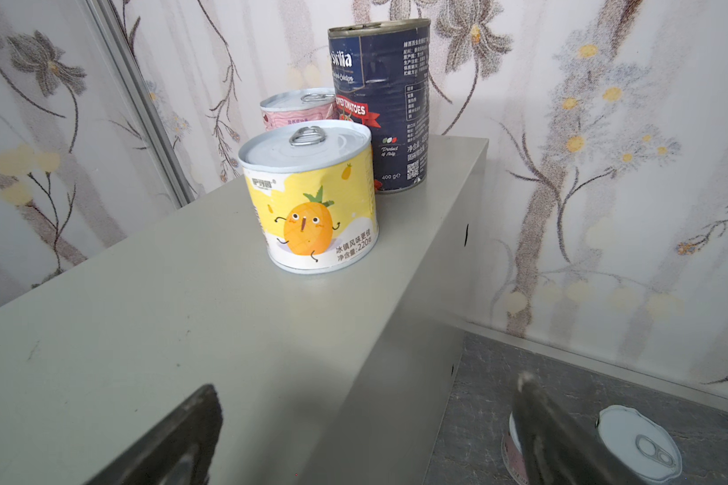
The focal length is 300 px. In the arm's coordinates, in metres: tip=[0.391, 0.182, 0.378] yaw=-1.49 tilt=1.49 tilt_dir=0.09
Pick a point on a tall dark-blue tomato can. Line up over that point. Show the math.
Tall dark-blue tomato can: pixel (380, 53)
Spot straight below the gripper: (369, 435)
Offset right in the image ≈ 0.019 m
Offset up in the image ≈ 0.164 m
Image right, in the arm's axes = (cos(yaw), sin(yaw)) = (cos(-1.49), sin(-1.49)) = (0.081, -0.997)
Image up, in the arm's axes = (-sin(yaw), cos(yaw)) = (0.997, 0.081)
Move = offset right × image right + offset up × image up = 0.019 × (0.081, -0.997) + 0.164 × (0.997, 0.081) = (0.165, -0.006) m
New position = tip + move = (0.391, 0.182) + (0.165, -0.006) = (0.556, 0.176) m
Length of the move = √(0.165² + (-0.006)²) = 0.165 m
Lined up before the move (within 0.02 m)? 0.165 ≥ 0.02, so no
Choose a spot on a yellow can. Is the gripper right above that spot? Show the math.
Yellow can: pixel (306, 164)
Spot straight below the gripper: (369, 435)
Offset right in the image ≈ -0.024 m
Offset up in the image ≈ 0.091 m
Image right, in the arm's axes = (cos(yaw), sin(yaw)) = (cos(-1.49), sin(-1.49)) = (0.081, -0.997)
Image up, in the arm's axes = (-sin(yaw), cos(yaw)) = (0.997, 0.081)
Move = offset right × image right + offset up × image up = -0.024 × (0.081, -0.997) + 0.091 × (0.997, 0.081) = (0.089, 0.031) m
New position = tip + move = (0.391, 0.182) + (0.089, 0.031) = (0.480, 0.213) m
Length of the move = √(0.089² + 0.031²) = 0.094 m
Lined up (within 0.02 m)? 0.094 ≥ 0.02, so no
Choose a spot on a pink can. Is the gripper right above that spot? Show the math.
Pink can: pixel (299, 105)
Spot straight below the gripper: (369, 435)
Offset right in the image ≈ -0.049 m
Offset up in the image ≈ 0.219 m
Image right, in the arm's axes = (cos(yaw), sin(yaw)) = (cos(-1.49), sin(-1.49)) = (0.081, -0.997)
Image up, in the arm's axes = (-sin(yaw), cos(yaw)) = (0.997, 0.081)
Move = offset right × image right + offset up × image up = -0.049 × (0.081, -0.997) + 0.219 × (0.997, 0.081) = (0.214, 0.067) m
New position = tip + move = (0.391, 0.182) + (0.214, 0.067) = (0.605, 0.249) m
Length of the move = √(0.214² + 0.067²) = 0.224 m
Lined up (within 0.02 m)? 0.224 ≥ 0.02, so no
